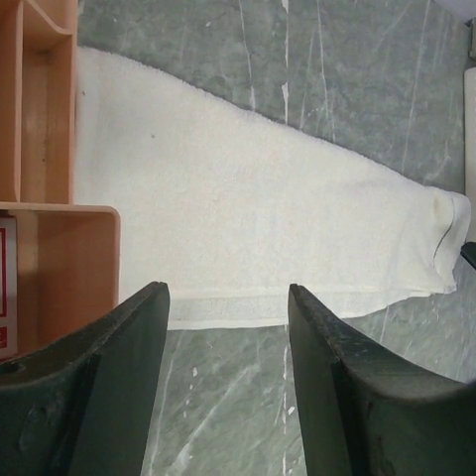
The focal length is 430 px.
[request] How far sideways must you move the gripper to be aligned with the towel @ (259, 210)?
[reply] right: 16 mm
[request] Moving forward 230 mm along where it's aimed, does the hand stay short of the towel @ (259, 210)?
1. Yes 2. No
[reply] 2
